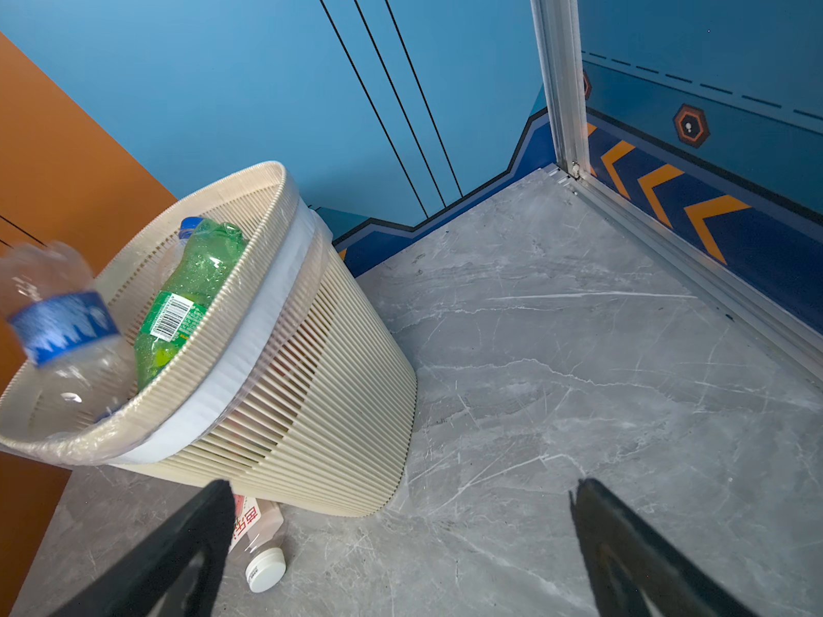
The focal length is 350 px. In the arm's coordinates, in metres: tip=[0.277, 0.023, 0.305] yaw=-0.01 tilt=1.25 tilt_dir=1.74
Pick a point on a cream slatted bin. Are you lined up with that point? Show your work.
Cream slatted bin: at (285, 412)
Where the gripper would land if lowered vertically: (558, 587)
Error right in the picture ≈ -0.135 m
Error up in the picture ≈ 0.087 m
Picture right, in the arm's axes = (cos(yaw), sin(yaw)) = (cos(-0.01), sin(-0.01)) = (1.000, -0.010)
Picture up, in the arm's axes = (-sin(yaw), cos(yaw)) = (0.010, 1.000)
Move = error right * picture right + error up * picture up = -0.135 * (1.000, -0.010) + 0.087 * (0.010, 1.000) = (-0.134, 0.088) m
Goal = tip + move = (0.277, 0.023) + (-0.134, 0.088) = (0.143, 0.111) m
Length of the move = sqrt((-0.134)^2 + 0.088^2) = 0.160 m
Lined up (within 0.02 m)? 0.160 >= 0.02, so no
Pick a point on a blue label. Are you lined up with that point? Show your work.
Blue label: at (66, 322)
Where the gripper would land if lowered vertically: (558, 587)
Error right in the picture ≈ -0.277 m
Error up in the picture ≈ 0.142 m
Picture right, in the arm's axes = (cos(yaw), sin(yaw)) = (cos(-0.01), sin(-0.01)) = (1.000, -0.010)
Picture up, in the arm's axes = (-sin(yaw), cos(yaw)) = (0.010, 1.000)
Move = error right * picture right + error up * picture up = -0.277 * (1.000, -0.010) + 0.142 * (0.010, 1.000) = (-0.276, 0.145) m
Goal = tip + move = (0.277, 0.023) + (-0.276, 0.145) = (0.001, 0.168) m
Length of the move = sqrt((-0.276)^2 + 0.145^2) = 0.312 m
Lined up (within 0.02 m)? 0.312 >= 0.02, so no
